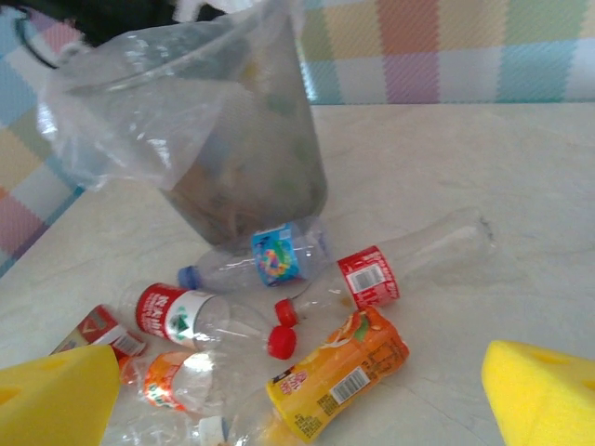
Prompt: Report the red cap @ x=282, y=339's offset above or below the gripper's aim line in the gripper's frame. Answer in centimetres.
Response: The up/down move of the end effector in its own frame that lines it up with the red cap @ x=282, y=339 is 19.1cm down.

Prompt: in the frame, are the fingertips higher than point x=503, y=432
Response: Yes.

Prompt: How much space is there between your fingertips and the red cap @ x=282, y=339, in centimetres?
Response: Distance from the claw tips to the red cap @ x=282, y=339 is estimated at 28.2cm.

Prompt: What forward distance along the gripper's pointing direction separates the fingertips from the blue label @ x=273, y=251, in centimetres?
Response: The forward distance from the fingertips along the gripper's axis to the blue label @ x=273, y=251 is 28.5cm.

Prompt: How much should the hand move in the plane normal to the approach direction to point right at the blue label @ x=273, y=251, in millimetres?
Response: In the gripper's frame, pointing the fingers straight at the blue label @ x=273, y=251 calls for a shift of 25mm to the left and 135mm down.

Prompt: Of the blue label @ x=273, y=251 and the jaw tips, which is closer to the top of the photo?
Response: The blue label @ x=273, y=251 is closer to the top edge than the jaw tips.

